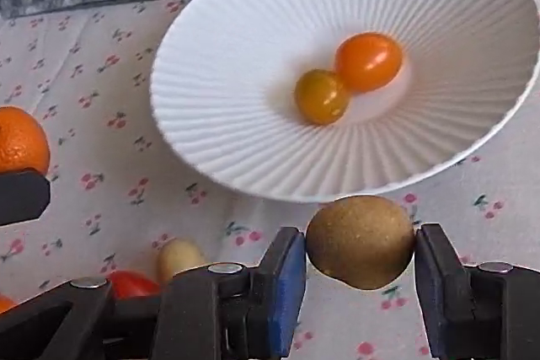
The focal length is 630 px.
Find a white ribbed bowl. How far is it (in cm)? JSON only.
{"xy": [232, 56], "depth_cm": 37.0}
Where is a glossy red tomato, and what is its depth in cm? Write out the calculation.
Pixel: (368, 60)
Edges: (335, 69), (402, 53)
Size in pixels = sqrt((402 - 335)**2 + (69 - 53)**2) = 69 px
Real size ~ 3.8 cm
Depth = focal length * real size / size in pixels = 630 * 3.8 / 69 = 34.7 cm
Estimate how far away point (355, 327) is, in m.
0.261
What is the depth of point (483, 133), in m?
0.271
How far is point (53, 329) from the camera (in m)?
0.079
